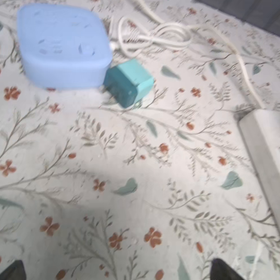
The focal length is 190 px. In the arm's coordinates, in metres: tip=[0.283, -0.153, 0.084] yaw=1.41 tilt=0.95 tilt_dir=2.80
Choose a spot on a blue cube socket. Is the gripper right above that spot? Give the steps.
Blue cube socket: pixel (62, 47)
Spot straight below the gripper: (94, 269)
Gap right in the picture ≈ -0.048 m
Gap up in the picture ≈ 0.195 m
Picture right, in the arm's axes = (cos(yaw), sin(yaw)) = (cos(1.41), sin(1.41)) = (0.160, 0.987)
Picture up, in the arm's axes = (-sin(yaw), cos(yaw)) = (-0.987, 0.160)
Move = gap right × picture right + gap up × picture up = -0.048 × (0.160, 0.987) + 0.195 × (-0.987, 0.160) = (-0.200, -0.016) m
Target = tip + move = (0.283, -0.153) + (-0.200, -0.016) = (0.083, -0.169) m
Distance to move = √((-0.200)² + (-0.016)²) = 0.201 m
Lined up (within 0.02 m)? 0.201 ≥ 0.02, so no
